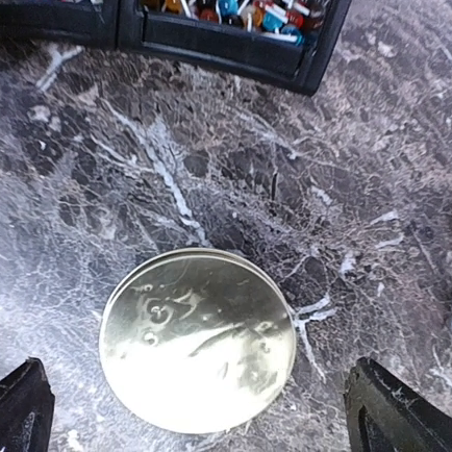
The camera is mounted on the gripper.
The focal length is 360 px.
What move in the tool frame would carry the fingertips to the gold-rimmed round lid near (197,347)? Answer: 0.001 m to the left, then 0.024 m down, then 0.036 m forward
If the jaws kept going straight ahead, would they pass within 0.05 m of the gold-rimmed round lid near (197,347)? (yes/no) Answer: yes
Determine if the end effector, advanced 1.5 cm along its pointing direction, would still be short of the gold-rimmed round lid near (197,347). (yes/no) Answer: yes
